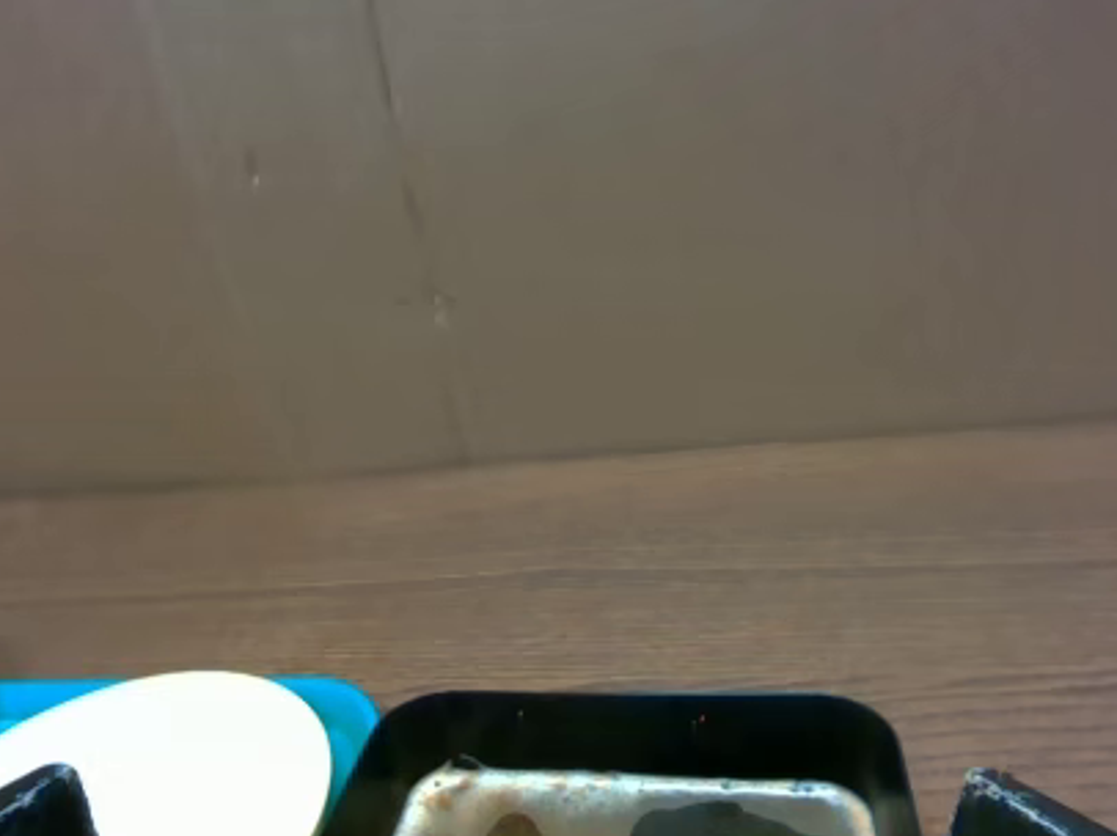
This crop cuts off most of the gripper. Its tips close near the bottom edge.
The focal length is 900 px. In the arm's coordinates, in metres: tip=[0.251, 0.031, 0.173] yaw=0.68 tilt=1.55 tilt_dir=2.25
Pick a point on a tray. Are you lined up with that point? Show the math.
Tray: pixel (1, 702)
Spot straight below the gripper: below the picture
Offset right in the picture: about -0.292 m
Offset up in the picture: about 0.285 m
Picture right, in the arm's axes = (cos(yaw), sin(yaw)) = (cos(0.68), sin(0.68)) = (0.778, 0.629)
Picture up, in the arm's axes = (-sin(yaw), cos(yaw)) = (-0.629, 0.778)
Move = offset right * picture right + offset up * picture up = -0.292 * (0.778, 0.629) + 0.285 * (-0.629, 0.778) = (-0.406, 0.038) m
Goal = tip + move = (0.251, 0.031) + (-0.406, 0.038) = (-0.155, 0.069) m
Length of the move = sqrt((-0.406)^2 + 0.038^2) = 0.408 m
Lined up (within 0.02 m)? 0.408 >= 0.02, so no
